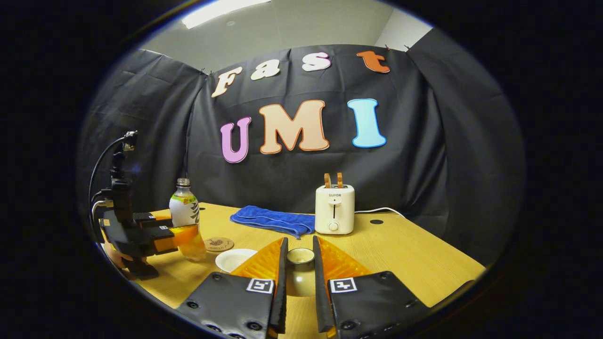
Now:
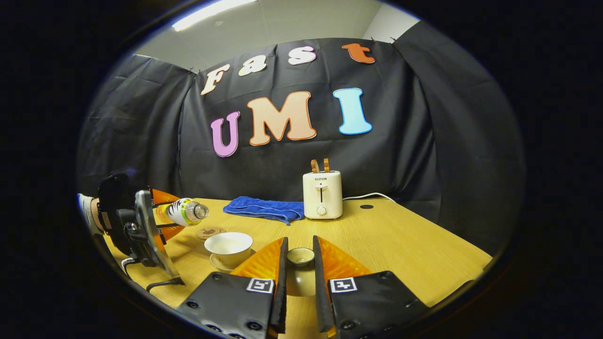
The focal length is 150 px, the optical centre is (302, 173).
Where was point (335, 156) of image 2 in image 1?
[348, 169]
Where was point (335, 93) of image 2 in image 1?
[350, 103]
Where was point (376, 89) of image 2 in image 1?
[391, 100]
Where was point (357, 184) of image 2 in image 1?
[369, 199]
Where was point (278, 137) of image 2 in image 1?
[289, 147]
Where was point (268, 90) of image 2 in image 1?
[281, 97]
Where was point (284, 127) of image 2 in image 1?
[296, 137]
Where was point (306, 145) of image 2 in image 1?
[318, 156]
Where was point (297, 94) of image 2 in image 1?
[311, 102]
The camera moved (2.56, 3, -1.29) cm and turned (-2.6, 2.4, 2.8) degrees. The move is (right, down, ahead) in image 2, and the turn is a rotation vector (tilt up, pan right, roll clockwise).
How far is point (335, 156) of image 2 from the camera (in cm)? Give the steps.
In image 1: (348, 169)
Lens distortion: small
Corrected for the turn = (348, 169) rotated by (2.6, -2.4, -2.8) degrees = (341, 160)
Disparity in x = 341 - 335 = 6 px, too small to triangulate
Estimated depth ≈ 76.4 cm
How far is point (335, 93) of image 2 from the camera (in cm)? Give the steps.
In image 1: (350, 103)
Lens distortion: too large to triangulate
Estimated depth ≈ 75.4 cm
